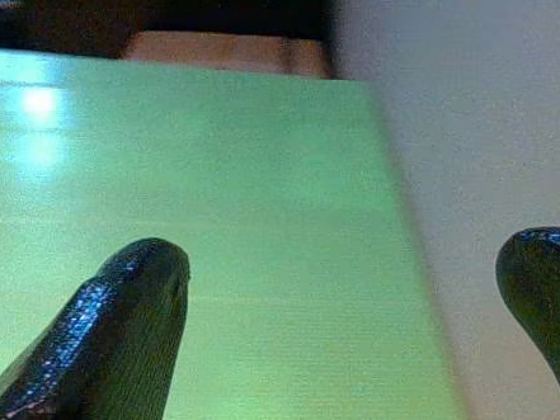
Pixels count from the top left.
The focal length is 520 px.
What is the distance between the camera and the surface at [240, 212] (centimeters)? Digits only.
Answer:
31.3
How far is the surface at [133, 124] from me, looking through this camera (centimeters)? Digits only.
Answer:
39.3
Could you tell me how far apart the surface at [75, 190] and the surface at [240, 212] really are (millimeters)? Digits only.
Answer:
100
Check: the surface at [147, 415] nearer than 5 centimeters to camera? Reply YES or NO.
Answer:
NO.
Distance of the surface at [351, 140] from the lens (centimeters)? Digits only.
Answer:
39.8
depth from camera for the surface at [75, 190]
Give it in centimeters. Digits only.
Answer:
32.0
